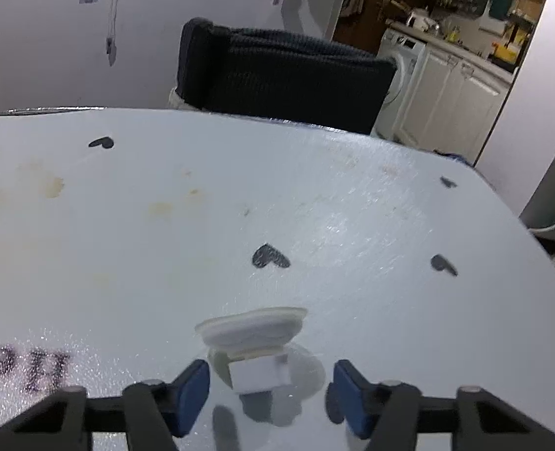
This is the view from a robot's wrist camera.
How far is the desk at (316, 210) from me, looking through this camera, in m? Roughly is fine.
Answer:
Roughly 0.32 metres.
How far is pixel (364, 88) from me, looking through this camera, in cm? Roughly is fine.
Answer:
Roughly 61 centimetres.
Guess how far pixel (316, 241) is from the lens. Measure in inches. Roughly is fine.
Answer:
Roughly 11 inches.
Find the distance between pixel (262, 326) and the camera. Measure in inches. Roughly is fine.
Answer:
Roughly 6 inches.
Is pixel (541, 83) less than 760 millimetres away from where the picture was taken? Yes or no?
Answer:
No.
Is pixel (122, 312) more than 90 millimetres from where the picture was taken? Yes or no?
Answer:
Yes.
